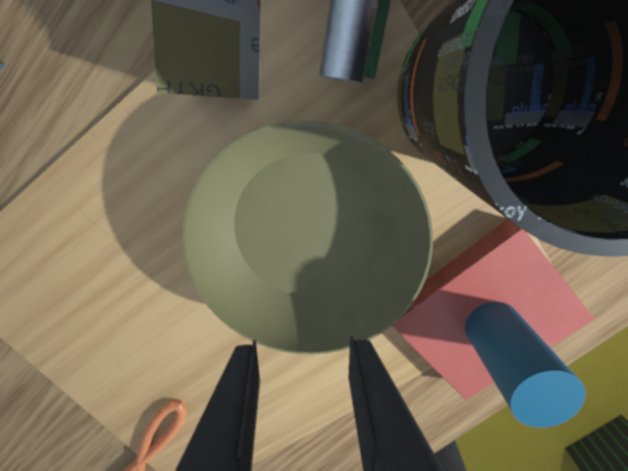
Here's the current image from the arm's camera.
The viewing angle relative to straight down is 20 deg.
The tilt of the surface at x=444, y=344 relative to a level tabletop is 0 deg.
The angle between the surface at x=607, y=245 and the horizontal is 0 deg.
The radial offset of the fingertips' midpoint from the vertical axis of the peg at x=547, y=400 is 4.6 inches.
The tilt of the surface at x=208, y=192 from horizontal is 65 deg.
